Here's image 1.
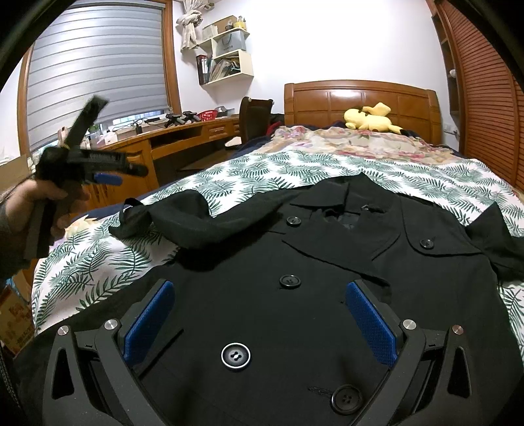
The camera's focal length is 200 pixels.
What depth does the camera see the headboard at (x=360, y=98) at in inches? About 51 inches.
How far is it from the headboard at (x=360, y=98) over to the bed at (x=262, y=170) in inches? About 53 inches.
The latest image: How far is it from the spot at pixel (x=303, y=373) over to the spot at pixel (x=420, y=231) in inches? About 11 inches.
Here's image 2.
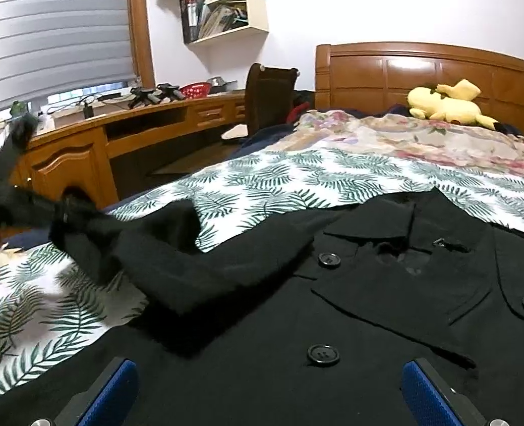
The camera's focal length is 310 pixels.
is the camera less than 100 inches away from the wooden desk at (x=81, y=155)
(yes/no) Yes.
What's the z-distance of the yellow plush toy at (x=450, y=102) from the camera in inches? About 50 inches.
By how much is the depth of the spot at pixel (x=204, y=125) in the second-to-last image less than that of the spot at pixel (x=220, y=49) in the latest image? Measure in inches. 24 inches.
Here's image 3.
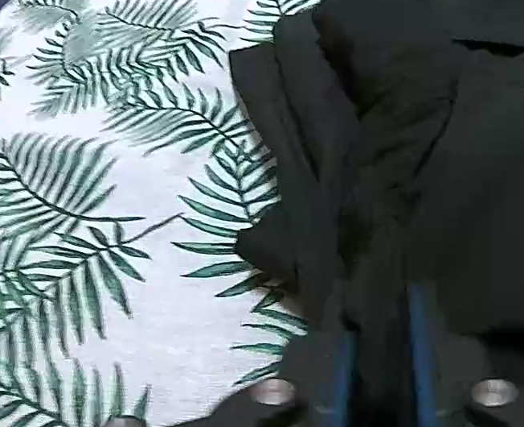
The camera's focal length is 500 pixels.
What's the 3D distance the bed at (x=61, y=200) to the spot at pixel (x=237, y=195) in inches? About 4 inches.
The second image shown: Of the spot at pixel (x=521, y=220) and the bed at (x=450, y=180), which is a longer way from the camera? The bed at (x=450, y=180).
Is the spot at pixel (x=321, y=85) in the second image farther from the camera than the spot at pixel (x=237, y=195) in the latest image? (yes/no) Yes.
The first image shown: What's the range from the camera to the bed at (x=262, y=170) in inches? About 26 inches.
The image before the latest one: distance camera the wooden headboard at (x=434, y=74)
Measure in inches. About 55 inches.
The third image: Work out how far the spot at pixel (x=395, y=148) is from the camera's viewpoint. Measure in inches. About 6 inches.
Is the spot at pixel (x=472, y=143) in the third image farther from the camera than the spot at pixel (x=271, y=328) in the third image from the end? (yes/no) No.
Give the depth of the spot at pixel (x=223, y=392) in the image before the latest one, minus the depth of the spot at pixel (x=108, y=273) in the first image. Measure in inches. -3 inches.
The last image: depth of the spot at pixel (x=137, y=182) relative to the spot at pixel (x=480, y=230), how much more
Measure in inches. About 5 inches.
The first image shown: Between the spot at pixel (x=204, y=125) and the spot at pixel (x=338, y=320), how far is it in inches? About 64 inches.
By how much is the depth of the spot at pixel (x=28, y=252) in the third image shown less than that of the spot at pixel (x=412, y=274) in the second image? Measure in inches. 2 inches.
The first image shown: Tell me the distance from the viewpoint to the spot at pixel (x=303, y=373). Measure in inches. About 5 inches.
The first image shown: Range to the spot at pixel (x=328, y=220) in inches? About 13 inches.
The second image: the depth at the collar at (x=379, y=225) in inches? About 15 inches.
